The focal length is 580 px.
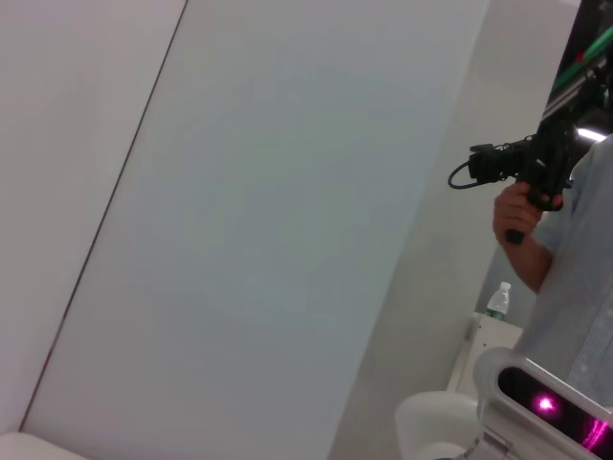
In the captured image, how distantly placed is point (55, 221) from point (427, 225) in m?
1.183

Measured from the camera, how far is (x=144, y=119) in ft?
2.414

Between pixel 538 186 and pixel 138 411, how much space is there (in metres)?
0.655

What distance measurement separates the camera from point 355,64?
755 millimetres

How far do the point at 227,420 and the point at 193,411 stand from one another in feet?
0.146

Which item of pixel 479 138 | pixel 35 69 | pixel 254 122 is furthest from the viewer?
pixel 479 138

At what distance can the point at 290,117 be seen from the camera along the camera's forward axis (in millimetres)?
750

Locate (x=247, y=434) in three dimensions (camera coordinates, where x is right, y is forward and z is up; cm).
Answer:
(-6.8, 76.0, -26.2)

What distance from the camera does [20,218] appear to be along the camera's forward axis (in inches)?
22.53

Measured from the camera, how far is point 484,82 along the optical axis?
1.642 meters

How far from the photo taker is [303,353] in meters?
0.764

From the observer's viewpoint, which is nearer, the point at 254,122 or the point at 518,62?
the point at 254,122

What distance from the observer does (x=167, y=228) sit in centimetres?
74.4

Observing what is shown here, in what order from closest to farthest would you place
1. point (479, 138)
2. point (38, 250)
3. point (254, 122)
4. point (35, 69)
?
1. point (35, 69)
2. point (38, 250)
3. point (254, 122)
4. point (479, 138)

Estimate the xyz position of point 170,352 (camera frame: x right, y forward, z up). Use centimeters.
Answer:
(-16.6, 74.9, -15.3)

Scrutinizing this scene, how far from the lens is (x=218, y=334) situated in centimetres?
75.3

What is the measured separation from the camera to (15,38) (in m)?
0.470

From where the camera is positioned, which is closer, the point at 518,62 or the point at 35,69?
the point at 35,69

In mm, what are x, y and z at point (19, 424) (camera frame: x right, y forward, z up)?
(-352, 739, -240)

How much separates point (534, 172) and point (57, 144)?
2.196 ft

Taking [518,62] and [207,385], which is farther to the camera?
[518,62]

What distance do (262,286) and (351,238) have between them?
13.1 cm

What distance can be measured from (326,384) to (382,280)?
6.16 inches
